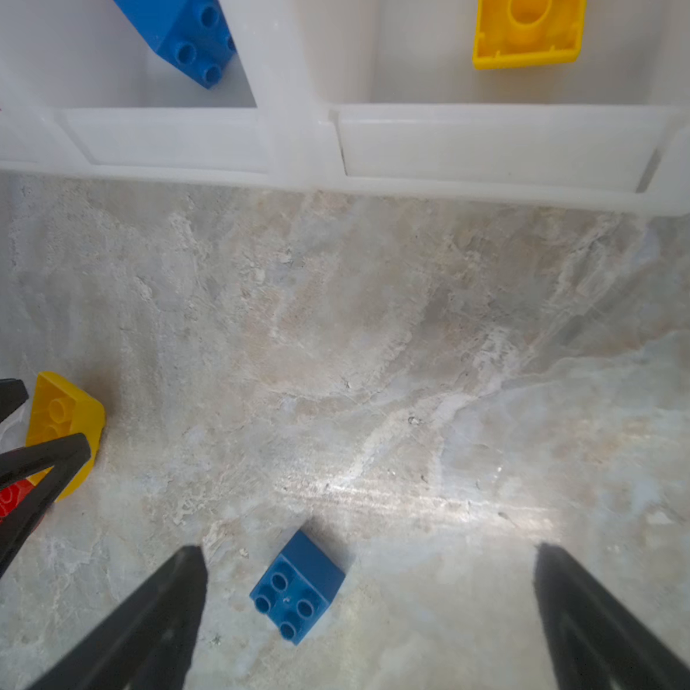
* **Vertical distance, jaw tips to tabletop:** 0.085 meters
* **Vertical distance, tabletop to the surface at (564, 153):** 0.040 meters
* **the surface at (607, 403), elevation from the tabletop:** 0.000 meters
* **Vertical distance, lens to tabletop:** 0.167 meters
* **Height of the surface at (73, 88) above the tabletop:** 0.038 meters
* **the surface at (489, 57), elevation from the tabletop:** 0.025 meters
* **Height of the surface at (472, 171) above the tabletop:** 0.037 meters
